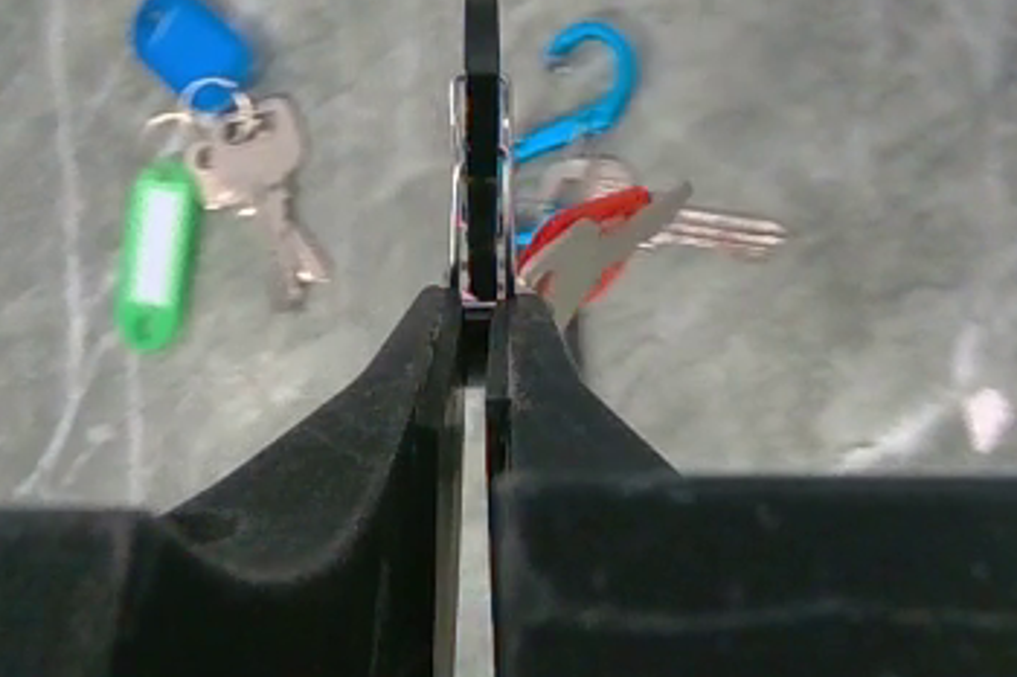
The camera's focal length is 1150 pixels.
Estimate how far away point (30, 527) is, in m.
0.033
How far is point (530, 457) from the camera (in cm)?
8.9
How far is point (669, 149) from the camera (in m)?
0.242
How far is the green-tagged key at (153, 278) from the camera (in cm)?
29.6
